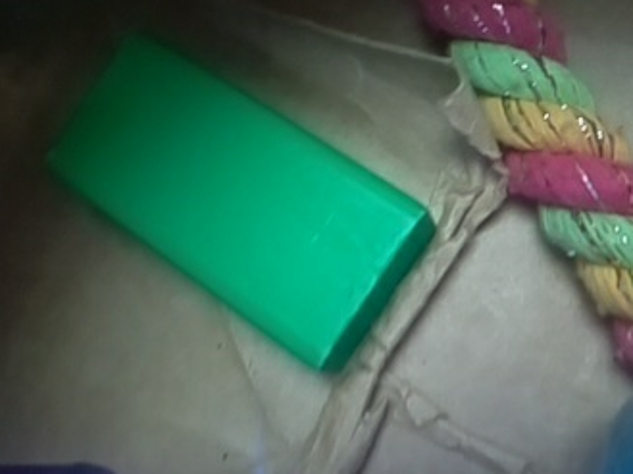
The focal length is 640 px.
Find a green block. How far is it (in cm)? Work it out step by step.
Location: (299, 236)
Endpoints: (187, 272), (288, 122)
Size in pixels = √((288 - 187)² + (272 - 122)²) = 181 px
Real size ≈ 2.9 cm
Depth = focal length × real size / size in pixels = 640 × 2.9 / 181 = 10.3 cm
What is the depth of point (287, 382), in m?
0.11
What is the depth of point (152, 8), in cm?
12.3
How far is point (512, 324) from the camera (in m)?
0.10
